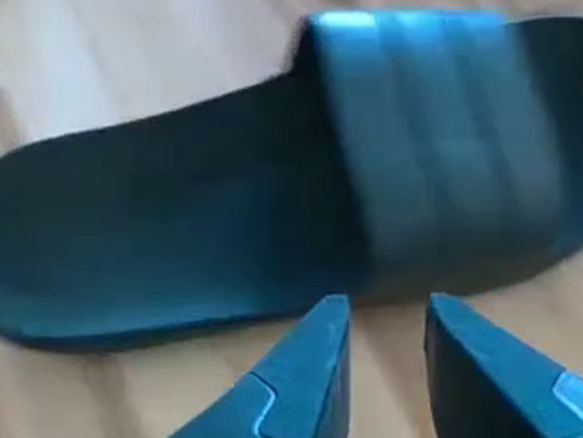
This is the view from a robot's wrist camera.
Question: Depth to pixel 38,412, please. Give it in cm. Round it.
Answer: 23 cm

Question: Checking: how far is pixel 393,2 from my camera right now? Give it in cm. Round it.
Answer: 28 cm

Question: Depth reading at pixel 223,352? Give it in cm. Round it.
Answer: 24 cm

Question: From this vantage point, how far off is pixel 272,380? Give it in cm. Round it.
Answer: 7 cm

Question: Straight-line distance, pixel 223,352 to pixel 38,412? Give it in cm. Round it.
Answer: 7 cm

Question: Does pixel 446,140 or pixel 59,119 sit farther from the camera?
Answer: pixel 59,119

Question: What's the z-distance of pixel 489,84 from the camera? Give it in cm. Round it.
Answer: 20 cm

